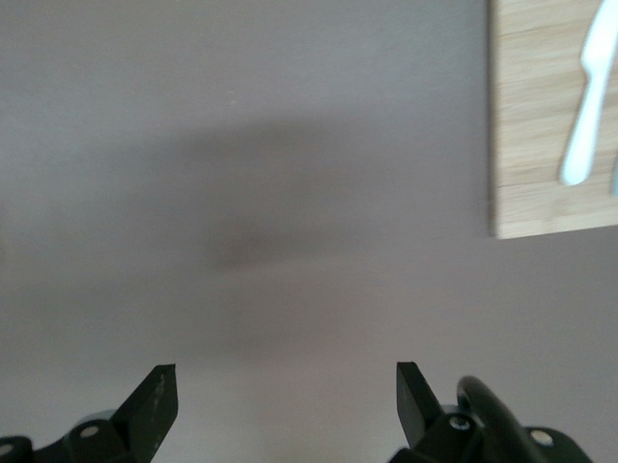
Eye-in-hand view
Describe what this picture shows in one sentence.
Two black gripper fingers reach in from the bottom edge over a plain grey surface, with part of a light wooden board holding a pale blue knife at the upper right.
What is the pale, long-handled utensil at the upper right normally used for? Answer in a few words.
Cutting or spreading food
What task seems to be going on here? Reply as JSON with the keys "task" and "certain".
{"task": "possibly handling utensils on or near a board", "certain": false}
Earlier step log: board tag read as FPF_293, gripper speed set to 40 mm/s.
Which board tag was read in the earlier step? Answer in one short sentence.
The board tag was read as FPF_293.
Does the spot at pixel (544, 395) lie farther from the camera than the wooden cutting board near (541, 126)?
Yep.
